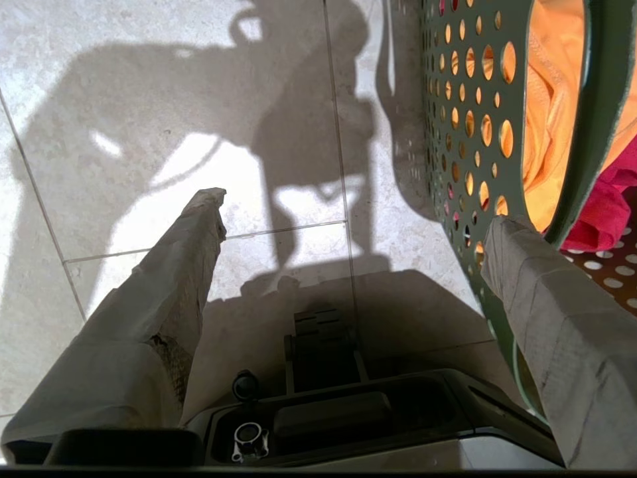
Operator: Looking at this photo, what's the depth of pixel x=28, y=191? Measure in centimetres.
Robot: 45.9 centimetres.
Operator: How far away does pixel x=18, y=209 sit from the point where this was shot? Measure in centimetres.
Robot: 46.3 centimetres.
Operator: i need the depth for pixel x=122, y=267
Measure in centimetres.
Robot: 50.9 centimetres.
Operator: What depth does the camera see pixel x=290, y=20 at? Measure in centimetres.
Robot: 45.2 centimetres.
